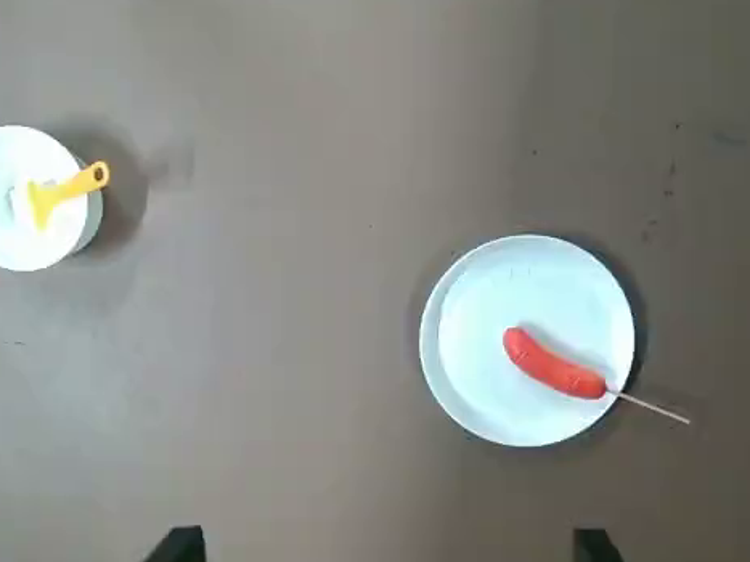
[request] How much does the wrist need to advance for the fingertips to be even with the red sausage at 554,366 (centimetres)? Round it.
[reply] 37 centimetres
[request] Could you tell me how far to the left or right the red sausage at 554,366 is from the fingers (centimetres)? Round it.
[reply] right by 11 centimetres
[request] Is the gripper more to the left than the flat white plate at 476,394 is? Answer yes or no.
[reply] yes
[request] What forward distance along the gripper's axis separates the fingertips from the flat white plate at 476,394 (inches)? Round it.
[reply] 15 inches
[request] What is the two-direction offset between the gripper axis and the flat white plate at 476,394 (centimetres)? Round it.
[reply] right by 5 centimetres and down by 6 centimetres
